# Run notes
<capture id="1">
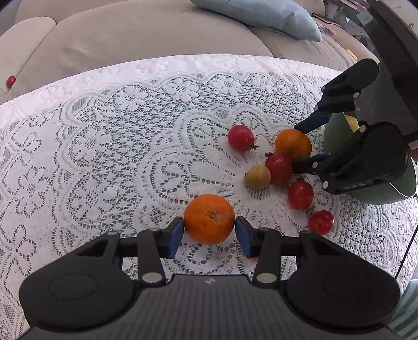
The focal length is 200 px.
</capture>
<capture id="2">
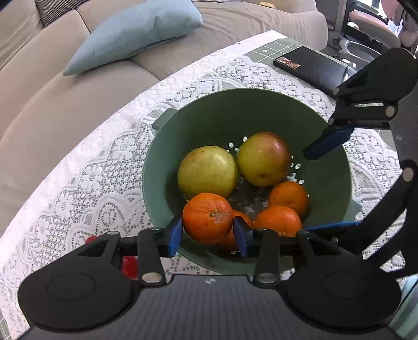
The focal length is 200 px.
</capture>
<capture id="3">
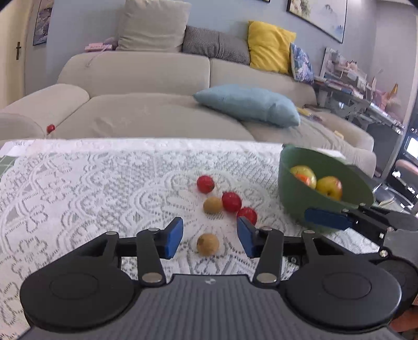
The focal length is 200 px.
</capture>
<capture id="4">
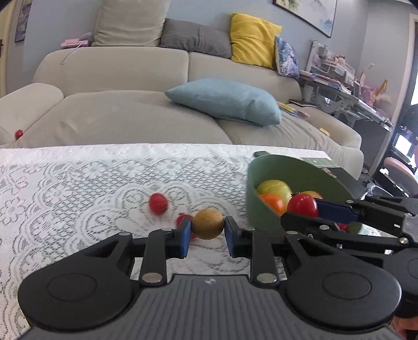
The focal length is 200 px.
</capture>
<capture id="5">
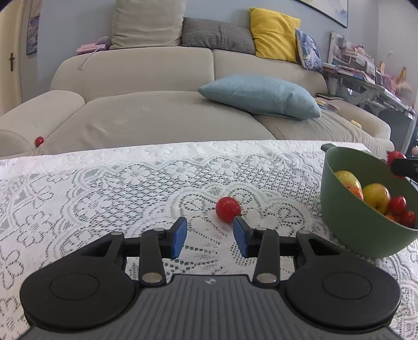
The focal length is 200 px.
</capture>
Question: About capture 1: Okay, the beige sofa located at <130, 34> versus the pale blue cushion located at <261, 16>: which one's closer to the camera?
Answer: The beige sofa is in front.

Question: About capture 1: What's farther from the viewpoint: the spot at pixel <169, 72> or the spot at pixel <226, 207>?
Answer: The spot at pixel <169, 72>.

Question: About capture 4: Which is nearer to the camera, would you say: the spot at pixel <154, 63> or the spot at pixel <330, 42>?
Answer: That would be the spot at pixel <154, 63>.

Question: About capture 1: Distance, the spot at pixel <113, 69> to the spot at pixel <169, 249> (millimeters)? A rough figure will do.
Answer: About 318 millimetres.

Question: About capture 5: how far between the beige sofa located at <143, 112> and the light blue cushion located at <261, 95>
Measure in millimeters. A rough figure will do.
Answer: Approximately 395 millimetres.

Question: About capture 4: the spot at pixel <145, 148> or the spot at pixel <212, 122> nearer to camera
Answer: Closer: the spot at pixel <145, 148>

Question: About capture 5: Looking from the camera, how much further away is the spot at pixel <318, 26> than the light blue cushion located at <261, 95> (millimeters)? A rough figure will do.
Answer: The spot at pixel <318, 26> sits 528 millimetres further back.

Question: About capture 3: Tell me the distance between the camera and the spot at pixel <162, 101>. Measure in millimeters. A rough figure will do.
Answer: The spot at pixel <162, 101> sits about 774 millimetres away.

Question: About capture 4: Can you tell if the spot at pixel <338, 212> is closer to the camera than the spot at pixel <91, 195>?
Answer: Yes

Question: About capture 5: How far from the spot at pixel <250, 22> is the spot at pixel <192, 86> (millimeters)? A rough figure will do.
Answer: Estimated: 712 millimetres.

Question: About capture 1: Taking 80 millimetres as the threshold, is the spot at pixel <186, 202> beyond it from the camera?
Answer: Yes

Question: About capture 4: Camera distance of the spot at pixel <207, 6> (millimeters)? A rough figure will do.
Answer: Depth: 991 millimetres.

